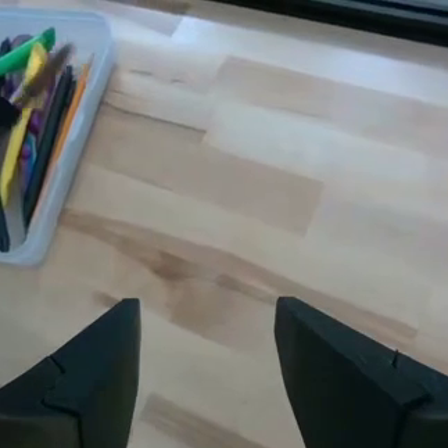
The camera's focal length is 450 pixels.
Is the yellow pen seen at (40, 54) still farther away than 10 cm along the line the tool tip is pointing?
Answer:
yes
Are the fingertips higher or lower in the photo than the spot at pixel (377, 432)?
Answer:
In the photo, the fingertips appear higher than the spot at pixel (377, 432).
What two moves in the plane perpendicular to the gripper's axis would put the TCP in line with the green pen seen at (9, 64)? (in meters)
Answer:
To line the gripper up with the green pen seen at (9, 64) in its own frame, it should move 0.147 m left and 0.065 m up.
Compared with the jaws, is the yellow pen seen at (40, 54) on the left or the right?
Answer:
From what I can see, left.
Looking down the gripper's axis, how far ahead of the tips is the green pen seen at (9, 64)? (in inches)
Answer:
Around 11.8 in forward.
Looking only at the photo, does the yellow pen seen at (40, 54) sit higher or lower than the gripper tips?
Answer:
In the photo, the yellow pen seen at (40, 54) appears higher than the gripper tips.
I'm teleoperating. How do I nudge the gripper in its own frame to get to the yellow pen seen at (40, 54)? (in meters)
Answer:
It's 0.121 m left, 0.072 m up and 0.301 m forward.
